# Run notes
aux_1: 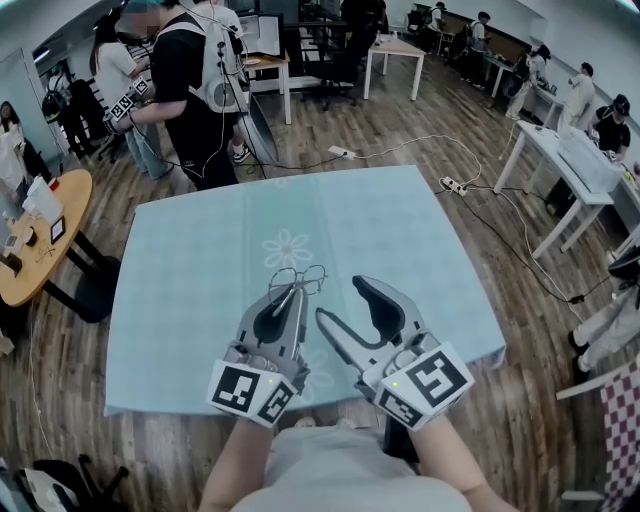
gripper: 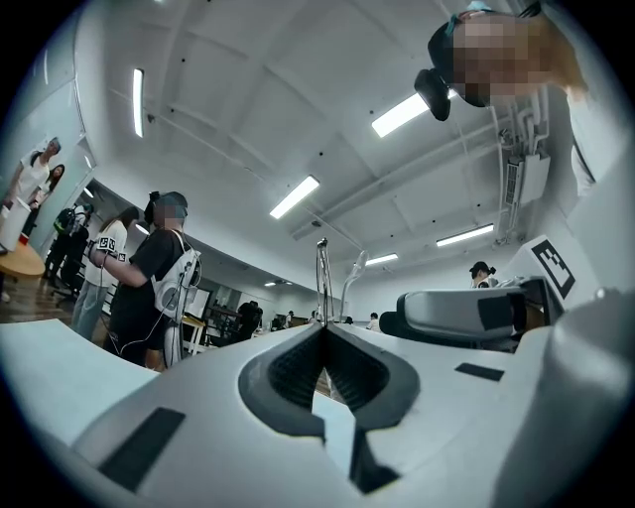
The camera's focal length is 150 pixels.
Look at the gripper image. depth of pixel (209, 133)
Approx. 204 cm

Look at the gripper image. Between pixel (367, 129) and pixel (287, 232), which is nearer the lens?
Pixel (367, 129)

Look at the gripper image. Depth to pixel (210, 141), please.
Approx. 218 cm

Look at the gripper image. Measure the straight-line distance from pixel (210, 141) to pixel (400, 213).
Approx. 424 cm

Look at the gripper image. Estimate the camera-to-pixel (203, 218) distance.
Approx. 280 cm

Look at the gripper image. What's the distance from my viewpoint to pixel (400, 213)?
Approx. 301 cm

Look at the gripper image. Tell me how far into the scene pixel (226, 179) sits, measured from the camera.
Approx. 293 cm

